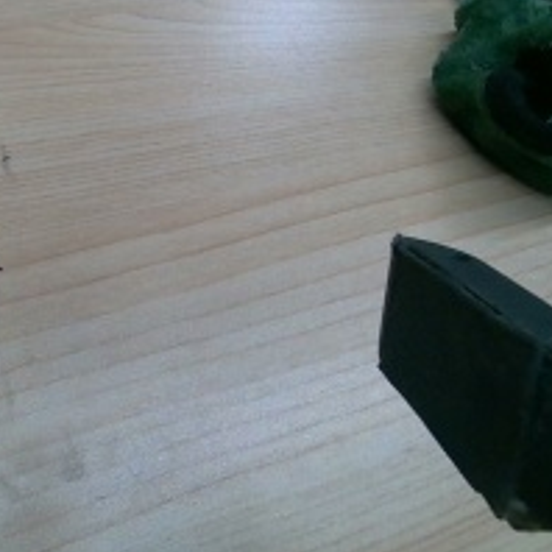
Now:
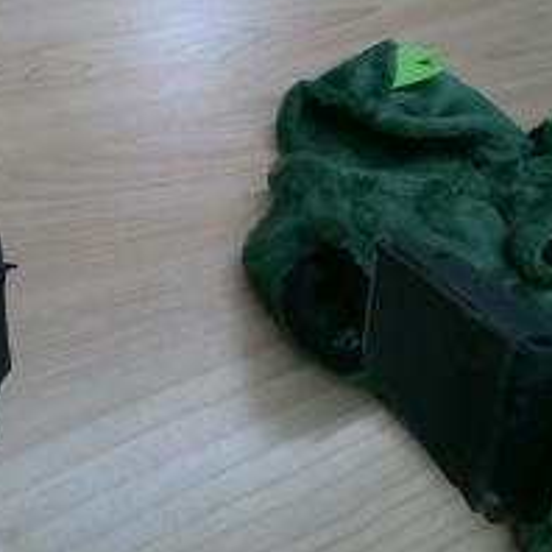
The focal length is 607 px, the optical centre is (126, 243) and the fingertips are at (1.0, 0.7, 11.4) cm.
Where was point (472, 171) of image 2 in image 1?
out of view
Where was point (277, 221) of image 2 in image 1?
[470, 43]
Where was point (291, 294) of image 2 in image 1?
[495, 89]
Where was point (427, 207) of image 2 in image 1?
out of view
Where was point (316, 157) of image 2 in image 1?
out of view
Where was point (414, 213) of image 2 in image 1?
out of view
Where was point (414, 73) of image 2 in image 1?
out of view
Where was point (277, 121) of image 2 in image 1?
out of view
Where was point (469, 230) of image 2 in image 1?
out of view
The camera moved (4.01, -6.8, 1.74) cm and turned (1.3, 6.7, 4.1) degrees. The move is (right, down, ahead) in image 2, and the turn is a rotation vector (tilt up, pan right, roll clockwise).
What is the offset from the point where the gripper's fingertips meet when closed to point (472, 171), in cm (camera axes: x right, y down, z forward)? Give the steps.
Match in image 1: out of view, so can't triangulate
Depth ≈ 23.9 cm
Right of the camera ≈ 13.8 cm
Down from the camera ≈ -2.8 cm
Offset = (right, down, depth) - fingertips = (13.8, -2.8, 23.9) - (1.0, 0.7, 11.4) = (12.8, -3.5, 12.5) cm
Is that point where the fingertips would close? no
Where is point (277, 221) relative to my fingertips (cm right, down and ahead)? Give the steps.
Match in image 1: (470, 43)
Lens distortion: small
Corrected for the turn = (470, 43) rotated by (-1.3, -6.7, -4.1) degrees = (366, 48)
Disparity in y = 48 - 221 = -173 px
Pixels from centre = 48 - 243 = -195 px
Depth = (focal length · move down - pixels from centre · move ahead) / disparity = (607 · (-6.8) - (-195) · 1.74) / (-173) = (-4127.6 - (-339.3)) / (-173) = -3788.3 / (-173) = 21.9 cm
Right of the camera = (x - centre x) · depth / focal length = (277 - 126) · 21.9 / 607 = 5.4 cm
Down from the camera = (y - centre y) · depth / focal length = (221 - 243) · 21.9 / 607 = -0.8 cm
Offset = (right, down, depth) - fingertips = (5.4, -0.8, 21.9) - (1.0, 0.7, 11.4) = (4.4, -1.5, 10.5) cm
Is that point where the fingertips would close? no
